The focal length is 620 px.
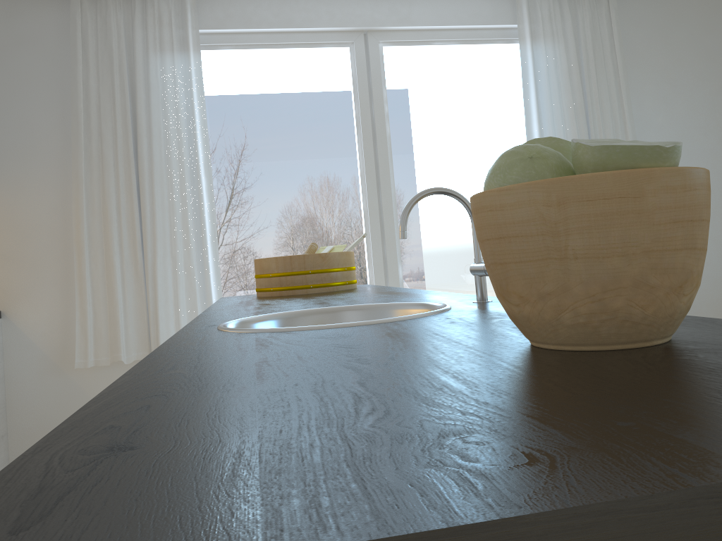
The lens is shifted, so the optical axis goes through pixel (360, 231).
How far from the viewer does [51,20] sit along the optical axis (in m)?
3.47

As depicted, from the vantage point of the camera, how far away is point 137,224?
3390 millimetres

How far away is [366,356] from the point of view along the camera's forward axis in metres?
0.59

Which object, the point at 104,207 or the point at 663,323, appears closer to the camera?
the point at 663,323

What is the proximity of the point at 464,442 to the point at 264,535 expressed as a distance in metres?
0.12

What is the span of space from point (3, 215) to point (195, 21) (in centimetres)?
151

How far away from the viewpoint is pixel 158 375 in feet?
1.89

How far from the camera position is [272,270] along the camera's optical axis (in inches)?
86.3

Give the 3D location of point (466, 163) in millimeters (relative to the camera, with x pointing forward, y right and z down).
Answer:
(3929, 664, -429)

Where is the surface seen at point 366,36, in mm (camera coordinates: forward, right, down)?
(3866, 37, -1209)

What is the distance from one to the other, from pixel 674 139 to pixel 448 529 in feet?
14.6

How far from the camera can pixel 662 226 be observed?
48 centimetres

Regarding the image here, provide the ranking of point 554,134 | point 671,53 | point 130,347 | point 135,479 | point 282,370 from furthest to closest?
point 671,53 → point 554,134 → point 130,347 → point 282,370 → point 135,479

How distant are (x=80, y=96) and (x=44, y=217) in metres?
0.69

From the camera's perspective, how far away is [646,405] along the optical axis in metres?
0.33

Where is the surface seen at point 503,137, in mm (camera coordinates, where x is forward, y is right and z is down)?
(3983, 907, -601)

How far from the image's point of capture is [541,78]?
3901 mm

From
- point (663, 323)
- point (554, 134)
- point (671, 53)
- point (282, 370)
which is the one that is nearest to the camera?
point (663, 323)

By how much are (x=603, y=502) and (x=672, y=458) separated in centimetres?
5

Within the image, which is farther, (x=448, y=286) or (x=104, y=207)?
(x=448, y=286)

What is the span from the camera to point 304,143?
376 cm

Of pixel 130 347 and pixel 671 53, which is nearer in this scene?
pixel 130 347

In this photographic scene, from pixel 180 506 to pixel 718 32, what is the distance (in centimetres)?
489
